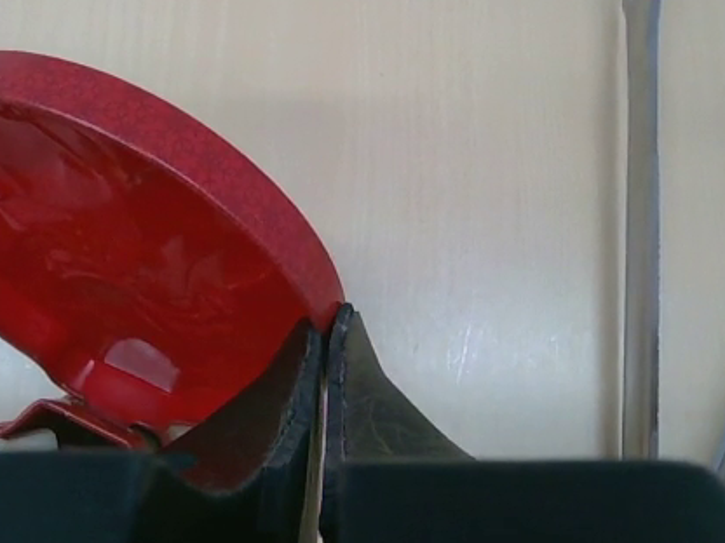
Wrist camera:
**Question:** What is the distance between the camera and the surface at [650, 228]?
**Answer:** 0.251 m

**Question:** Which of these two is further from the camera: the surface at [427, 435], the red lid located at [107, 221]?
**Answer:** the red lid located at [107, 221]

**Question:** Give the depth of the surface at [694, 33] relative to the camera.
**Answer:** 0.269 m

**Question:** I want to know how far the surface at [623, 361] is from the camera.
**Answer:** 0.242 m

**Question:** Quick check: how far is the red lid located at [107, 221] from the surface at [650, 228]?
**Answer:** 0.189 m

